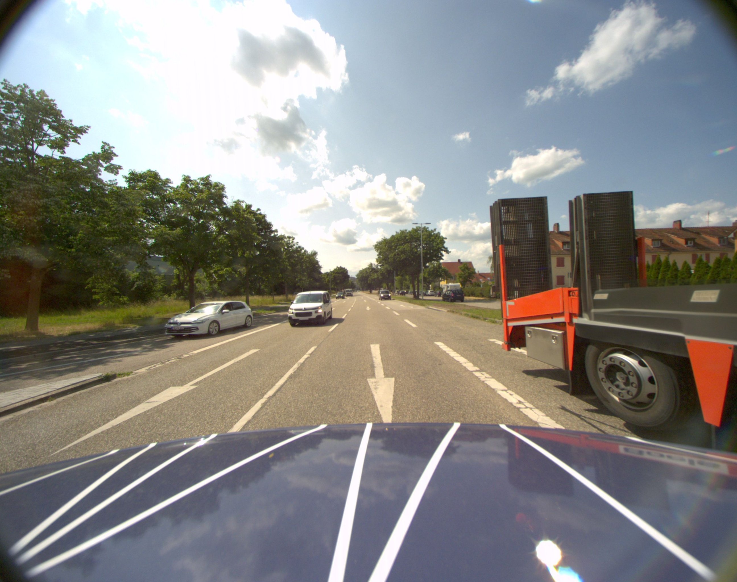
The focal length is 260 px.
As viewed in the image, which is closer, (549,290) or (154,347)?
(549,290)

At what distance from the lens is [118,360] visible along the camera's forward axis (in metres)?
7.53

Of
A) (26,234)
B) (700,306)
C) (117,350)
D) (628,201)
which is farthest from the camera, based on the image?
(26,234)

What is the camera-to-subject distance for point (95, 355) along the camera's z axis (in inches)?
327

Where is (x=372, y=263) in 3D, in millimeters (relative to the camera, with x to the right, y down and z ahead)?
(742, -9009, 76385)

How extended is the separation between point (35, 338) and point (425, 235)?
3436 centimetres

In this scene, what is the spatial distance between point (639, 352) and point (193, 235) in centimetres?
2138

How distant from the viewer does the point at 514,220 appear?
15.4 ft

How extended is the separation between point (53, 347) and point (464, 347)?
14063 millimetres

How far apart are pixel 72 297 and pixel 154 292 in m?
13.0

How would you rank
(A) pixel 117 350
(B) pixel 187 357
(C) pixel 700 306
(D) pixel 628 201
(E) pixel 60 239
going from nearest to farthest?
(C) pixel 700 306
(D) pixel 628 201
(B) pixel 187 357
(A) pixel 117 350
(E) pixel 60 239

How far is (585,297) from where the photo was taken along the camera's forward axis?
476 cm

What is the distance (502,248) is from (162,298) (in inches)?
1839

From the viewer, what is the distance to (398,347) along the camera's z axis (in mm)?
7625

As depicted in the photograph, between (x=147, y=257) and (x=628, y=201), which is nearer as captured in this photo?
(x=628, y=201)

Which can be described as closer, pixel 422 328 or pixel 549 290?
pixel 549 290

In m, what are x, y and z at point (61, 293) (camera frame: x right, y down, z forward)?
(-28.54, 0.00, 23.93)

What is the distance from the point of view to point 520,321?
406cm

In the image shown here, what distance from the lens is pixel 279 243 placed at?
33.1 meters

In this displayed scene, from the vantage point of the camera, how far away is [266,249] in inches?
1215

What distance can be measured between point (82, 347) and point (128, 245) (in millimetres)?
7169

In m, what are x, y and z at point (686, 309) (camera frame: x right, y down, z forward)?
(4.87, 0.24, 3.97)

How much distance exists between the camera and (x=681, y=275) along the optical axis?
18385mm
